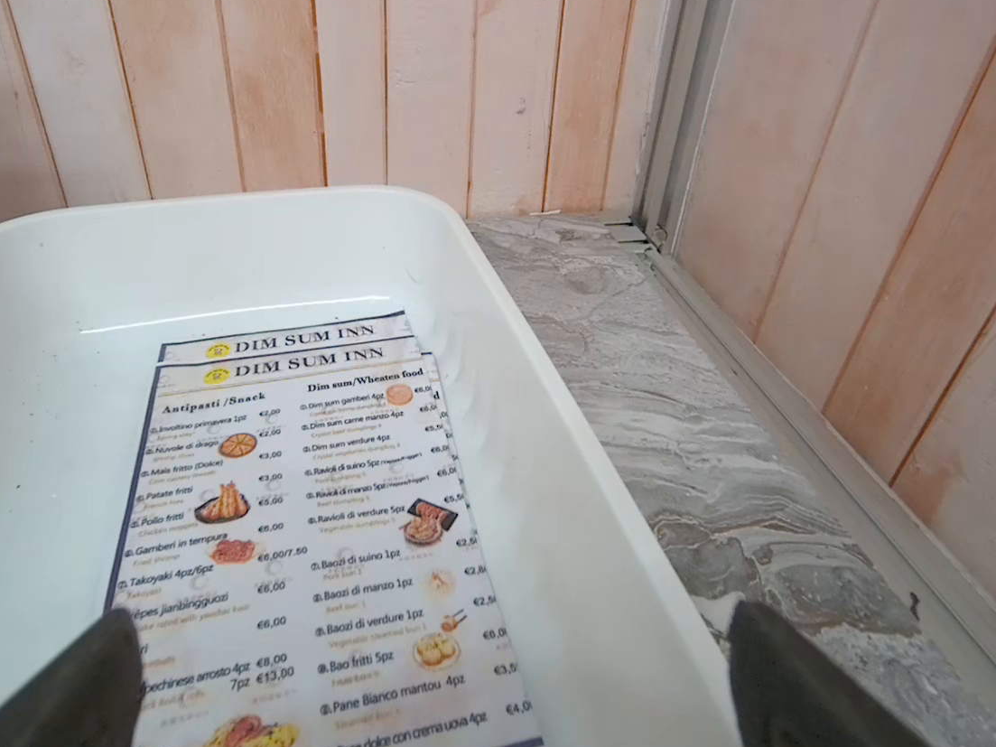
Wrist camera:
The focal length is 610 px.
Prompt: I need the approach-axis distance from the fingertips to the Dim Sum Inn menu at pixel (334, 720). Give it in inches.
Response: 2.0 inches

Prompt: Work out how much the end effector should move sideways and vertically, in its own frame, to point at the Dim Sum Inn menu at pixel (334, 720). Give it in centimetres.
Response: 3.4 centimetres left; 10.7 centimetres down

